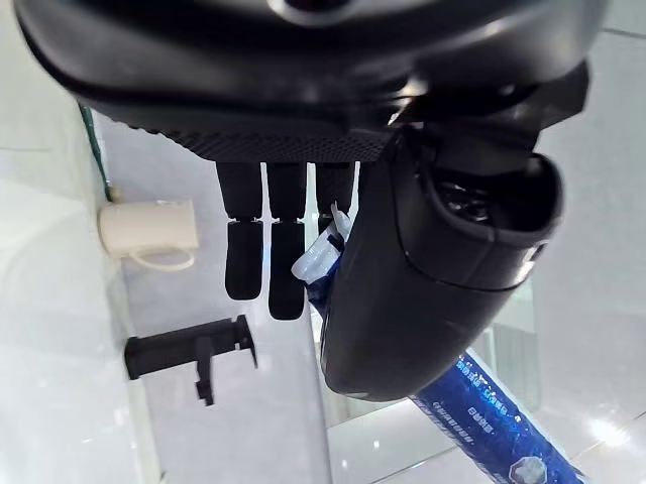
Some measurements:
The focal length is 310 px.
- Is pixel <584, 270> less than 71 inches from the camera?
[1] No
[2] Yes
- [2]
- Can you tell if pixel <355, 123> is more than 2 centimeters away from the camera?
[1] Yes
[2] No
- [1]
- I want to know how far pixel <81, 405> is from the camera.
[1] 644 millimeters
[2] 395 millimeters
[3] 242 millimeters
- [2]
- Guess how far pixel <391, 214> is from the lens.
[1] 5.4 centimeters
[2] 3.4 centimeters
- [1]
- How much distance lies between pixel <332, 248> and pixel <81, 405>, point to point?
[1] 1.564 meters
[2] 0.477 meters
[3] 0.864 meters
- [2]
